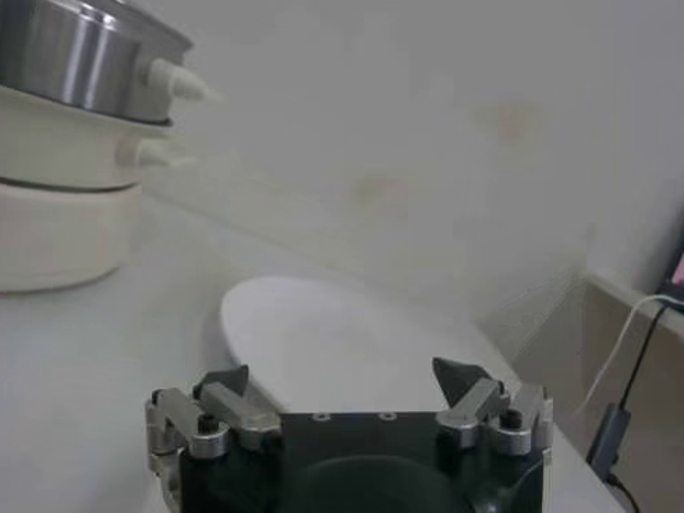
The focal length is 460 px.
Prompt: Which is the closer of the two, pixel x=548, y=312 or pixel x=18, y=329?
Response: Pixel x=18, y=329.

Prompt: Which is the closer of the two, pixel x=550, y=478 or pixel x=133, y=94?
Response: Pixel x=133, y=94.

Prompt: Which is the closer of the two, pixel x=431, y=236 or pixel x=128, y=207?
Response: Pixel x=128, y=207.

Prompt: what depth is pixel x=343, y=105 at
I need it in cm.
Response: About 69.4 centimetres.

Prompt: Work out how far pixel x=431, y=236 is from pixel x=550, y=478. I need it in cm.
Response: About 42.2 centimetres.

